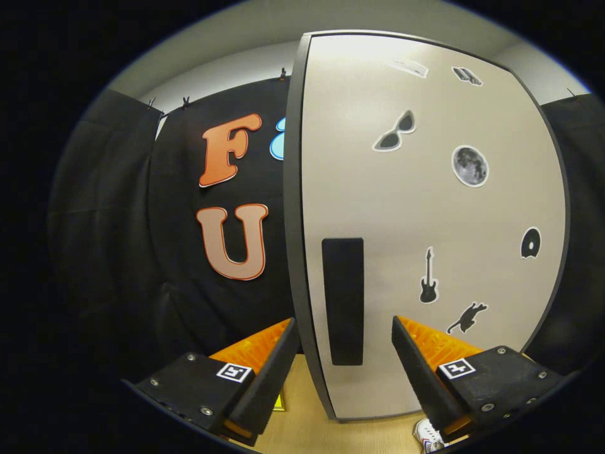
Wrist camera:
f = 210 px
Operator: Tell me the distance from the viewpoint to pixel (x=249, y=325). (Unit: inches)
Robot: 26.0 in.
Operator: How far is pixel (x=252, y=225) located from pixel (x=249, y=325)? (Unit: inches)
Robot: 16.2 in.
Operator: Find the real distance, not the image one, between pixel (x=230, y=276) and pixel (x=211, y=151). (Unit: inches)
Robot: 20.9 in.
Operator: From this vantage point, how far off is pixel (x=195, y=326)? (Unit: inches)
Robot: 26.2 in.
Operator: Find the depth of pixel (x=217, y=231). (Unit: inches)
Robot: 26.5 in.
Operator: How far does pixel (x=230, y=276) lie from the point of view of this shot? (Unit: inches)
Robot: 26.1 in.
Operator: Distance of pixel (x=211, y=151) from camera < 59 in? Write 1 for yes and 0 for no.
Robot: 1
